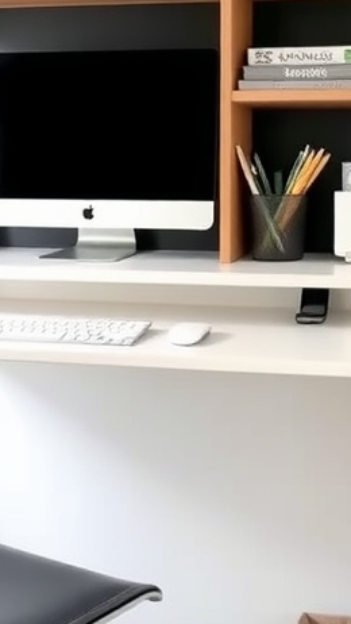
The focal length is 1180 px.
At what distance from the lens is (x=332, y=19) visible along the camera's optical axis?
221 centimetres

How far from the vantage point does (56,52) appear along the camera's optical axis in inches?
89.2

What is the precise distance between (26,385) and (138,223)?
18.5 inches

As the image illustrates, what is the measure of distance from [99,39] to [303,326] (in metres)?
0.72

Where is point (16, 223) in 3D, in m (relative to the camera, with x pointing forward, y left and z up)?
(2.21, 0.30, 0.17)

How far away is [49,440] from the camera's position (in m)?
2.41

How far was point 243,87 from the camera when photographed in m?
2.03

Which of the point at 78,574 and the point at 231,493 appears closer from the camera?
the point at 78,574

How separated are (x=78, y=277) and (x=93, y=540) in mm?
686

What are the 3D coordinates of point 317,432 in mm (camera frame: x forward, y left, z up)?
(2298, -273, -231)

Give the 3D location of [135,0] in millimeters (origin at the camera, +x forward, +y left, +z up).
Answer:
(2239, 76, 597)

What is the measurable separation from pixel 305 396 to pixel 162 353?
0.57m

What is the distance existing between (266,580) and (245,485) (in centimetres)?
19

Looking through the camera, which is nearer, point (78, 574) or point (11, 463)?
point (78, 574)

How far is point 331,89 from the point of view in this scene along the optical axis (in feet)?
6.52

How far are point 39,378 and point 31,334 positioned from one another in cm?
52

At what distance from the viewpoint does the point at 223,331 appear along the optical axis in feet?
6.59

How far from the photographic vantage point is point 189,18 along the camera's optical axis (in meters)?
2.26

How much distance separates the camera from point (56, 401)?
2.40 m

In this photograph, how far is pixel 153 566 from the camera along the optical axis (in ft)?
7.84
